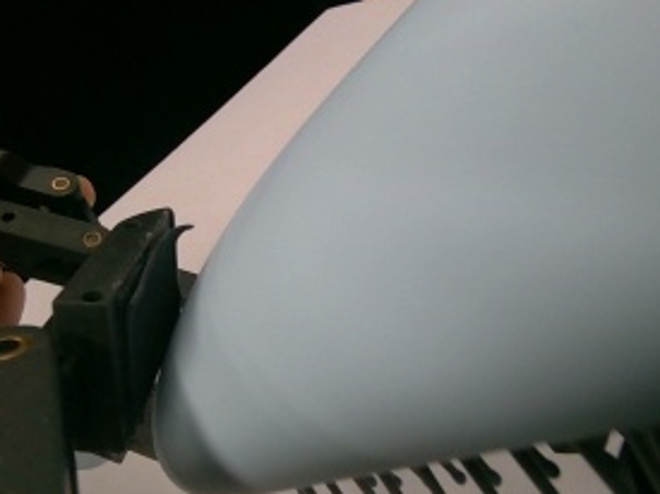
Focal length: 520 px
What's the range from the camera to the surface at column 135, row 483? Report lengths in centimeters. around 23.5 cm
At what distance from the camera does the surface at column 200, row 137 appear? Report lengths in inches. around 20.4 in
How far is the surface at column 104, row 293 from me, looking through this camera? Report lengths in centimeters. around 9.5 cm
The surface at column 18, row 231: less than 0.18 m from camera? yep
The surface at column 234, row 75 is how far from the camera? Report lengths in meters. around 1.239 m
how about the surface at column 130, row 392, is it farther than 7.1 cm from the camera yep
